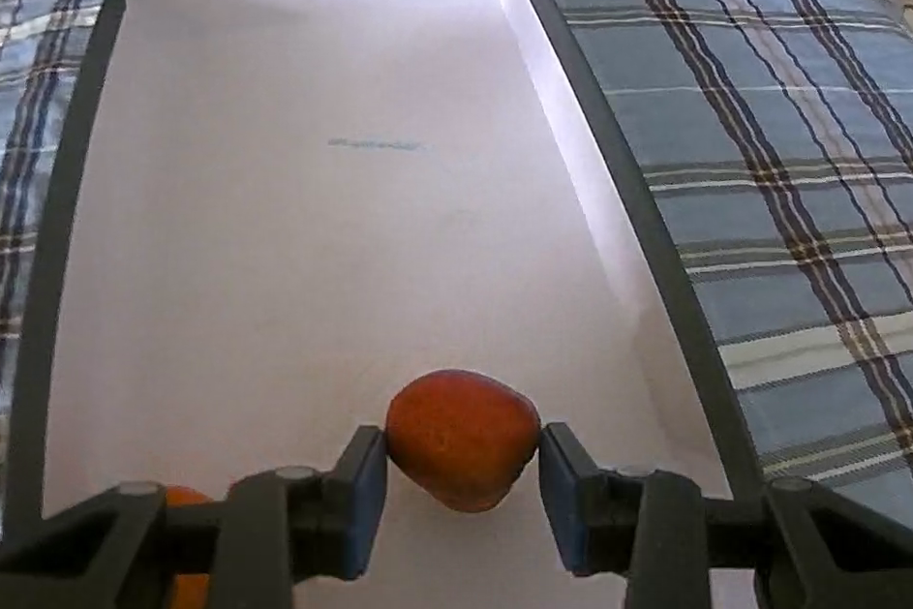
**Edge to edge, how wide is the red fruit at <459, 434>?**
Approximately 2.8 cm.

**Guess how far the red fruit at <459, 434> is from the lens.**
Approximately 13.4 cm.

